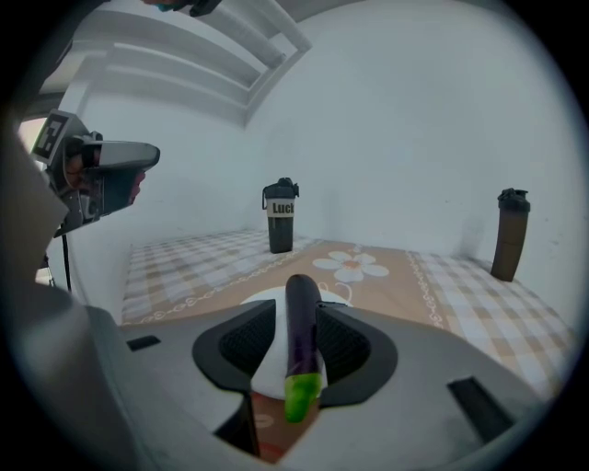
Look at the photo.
### Where in the image do you see a black flask, and how far from the camera (in m)?
(282, 216), 0.38 m

### What's the z-distance of pixel (360, 170) from the camera, in m? No need to be exact. Number only.
0.44

